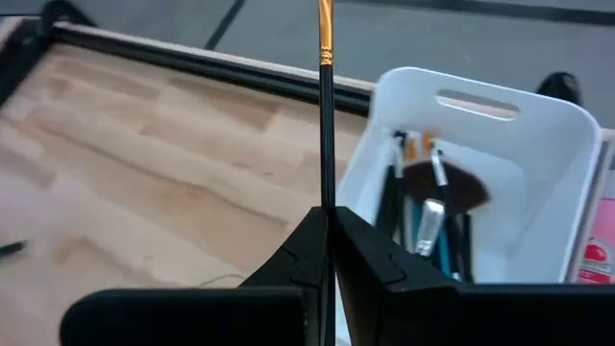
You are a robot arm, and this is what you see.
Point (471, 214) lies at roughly 0.252m from the camera.
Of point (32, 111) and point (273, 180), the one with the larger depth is point (32, 111).
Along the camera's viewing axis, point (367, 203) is 0.280m out.
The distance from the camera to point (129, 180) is 0.363m.
